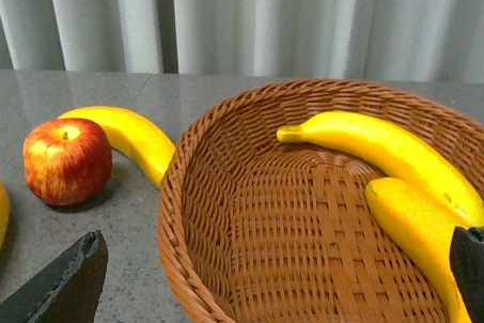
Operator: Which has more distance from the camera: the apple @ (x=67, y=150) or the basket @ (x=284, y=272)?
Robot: Between the basket @ (x=284, y=272) and the apple @ (x=67, y=150), the one lying at greater depth is the apple.
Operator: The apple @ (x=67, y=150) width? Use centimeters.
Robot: The width of the apple @ (x=67, y=150) is 6.8 centimeters.
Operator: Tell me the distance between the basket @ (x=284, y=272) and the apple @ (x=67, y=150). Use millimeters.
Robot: The apple @ (x=67, y=150) lies at a distance from the basket @ (x=284, y=272) of about 190 millimeters.
